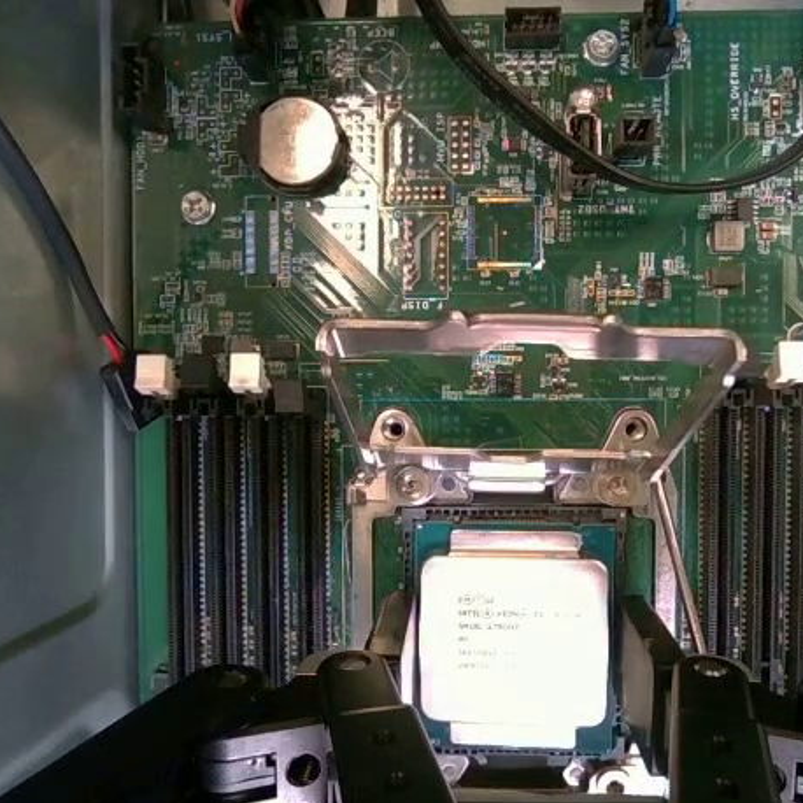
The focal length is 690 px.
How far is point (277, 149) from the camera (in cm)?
15.7
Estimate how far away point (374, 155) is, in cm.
16.1
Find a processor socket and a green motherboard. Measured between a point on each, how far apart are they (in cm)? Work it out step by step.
Processor socket: at (514, 605), depth ≈ 15.4 cm
Green motherboard: at (454, 214), depth ≈ 16.1 cm
Difference in the image plane ≈ 9.1 cm
Depth difference = 16.1 - 15.4 = 0.7 cm
Total distance = √(difference in the image plane² + depth difference²) = √(9.1² + 0.7²) = 9.1 cm
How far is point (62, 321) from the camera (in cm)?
14.2
